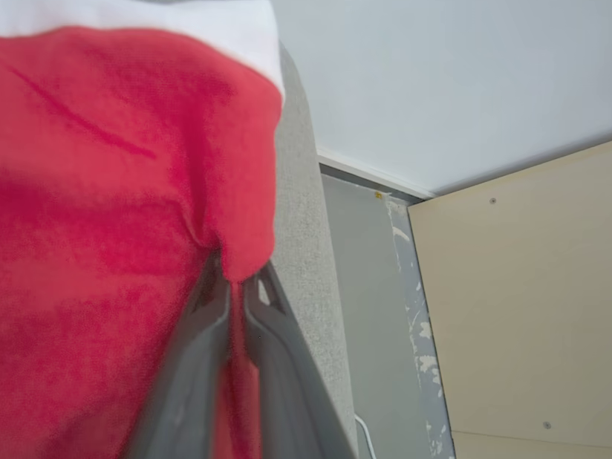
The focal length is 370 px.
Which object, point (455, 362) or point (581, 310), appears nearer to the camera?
point (581, 310)

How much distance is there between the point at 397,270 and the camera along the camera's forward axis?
94.1cm

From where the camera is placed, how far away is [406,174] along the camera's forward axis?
2.875 ft

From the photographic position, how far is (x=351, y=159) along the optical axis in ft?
2.53

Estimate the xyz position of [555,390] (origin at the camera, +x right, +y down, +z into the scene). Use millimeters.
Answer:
(534, 346, 830)

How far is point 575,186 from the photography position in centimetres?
85.8

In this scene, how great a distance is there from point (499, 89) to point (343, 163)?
0.936 ft

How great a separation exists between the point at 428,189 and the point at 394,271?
0.23 m

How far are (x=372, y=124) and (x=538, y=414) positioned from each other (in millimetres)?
734

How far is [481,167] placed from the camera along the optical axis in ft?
2.97

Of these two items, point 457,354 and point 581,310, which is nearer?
point 581,310

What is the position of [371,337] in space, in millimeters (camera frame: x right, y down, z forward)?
(137, 228, 783)

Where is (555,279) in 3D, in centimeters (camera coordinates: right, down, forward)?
(53.6, 11.0, 85.5)

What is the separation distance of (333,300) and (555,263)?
803 millimetres

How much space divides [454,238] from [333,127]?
1.697 ft

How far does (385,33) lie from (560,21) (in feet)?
0.76

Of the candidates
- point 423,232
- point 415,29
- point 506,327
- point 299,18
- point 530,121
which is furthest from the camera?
point 423,232

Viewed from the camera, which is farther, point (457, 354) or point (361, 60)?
point (457, 354)

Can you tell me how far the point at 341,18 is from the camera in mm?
446

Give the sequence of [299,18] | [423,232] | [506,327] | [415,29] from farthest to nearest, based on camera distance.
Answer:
[423,232]
[506,327]
[415,29]
[299,18]

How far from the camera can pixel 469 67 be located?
56.8 cm

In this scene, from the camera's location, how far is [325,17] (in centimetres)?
44.2

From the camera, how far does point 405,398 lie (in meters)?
0.81
